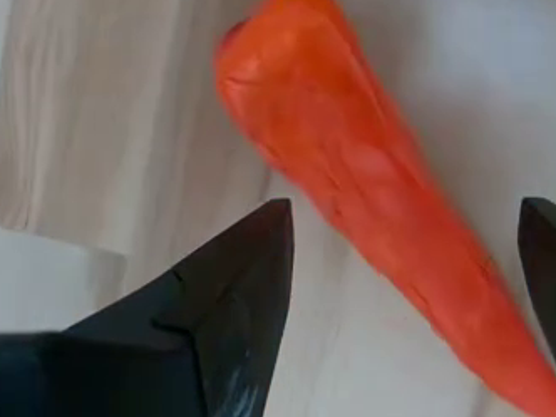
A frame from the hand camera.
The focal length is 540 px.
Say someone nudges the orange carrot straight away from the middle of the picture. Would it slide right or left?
Right.
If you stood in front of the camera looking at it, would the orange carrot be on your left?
Yes.
